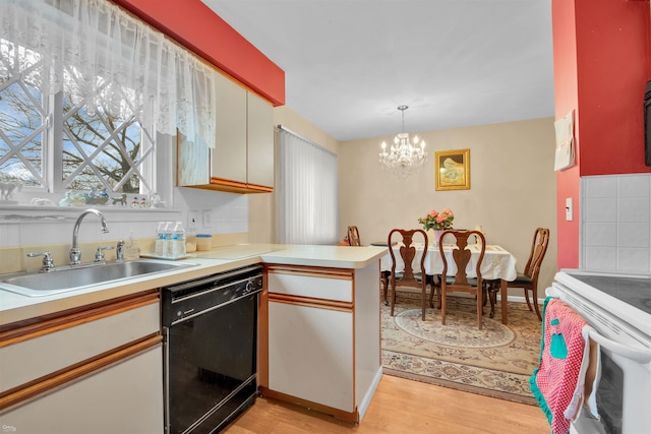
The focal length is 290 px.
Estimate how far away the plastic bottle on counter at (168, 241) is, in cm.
164.9
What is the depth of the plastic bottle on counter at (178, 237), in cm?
164.6
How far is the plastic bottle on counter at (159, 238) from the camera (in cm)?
166.3
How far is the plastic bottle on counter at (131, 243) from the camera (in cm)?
164.1
